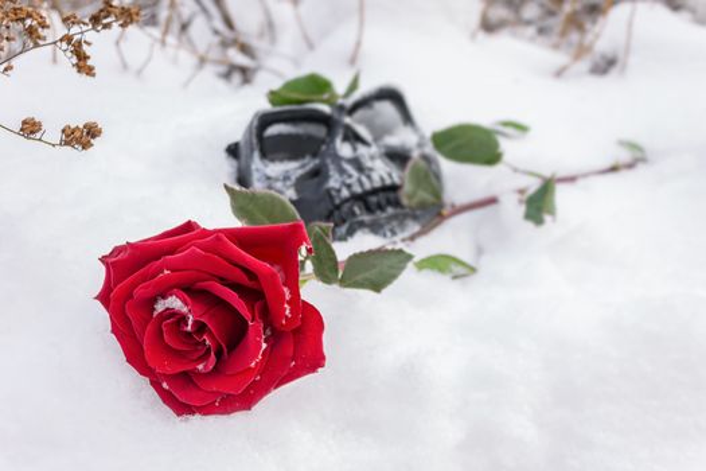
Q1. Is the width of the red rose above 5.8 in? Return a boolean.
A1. false

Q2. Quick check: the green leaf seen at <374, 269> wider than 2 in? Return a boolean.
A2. false

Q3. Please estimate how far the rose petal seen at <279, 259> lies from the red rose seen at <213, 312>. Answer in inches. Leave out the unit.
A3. 1.5

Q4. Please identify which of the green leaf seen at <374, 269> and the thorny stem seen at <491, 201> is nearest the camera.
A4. green leaf

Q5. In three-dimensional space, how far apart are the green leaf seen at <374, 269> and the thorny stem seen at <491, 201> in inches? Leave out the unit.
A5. 6.7

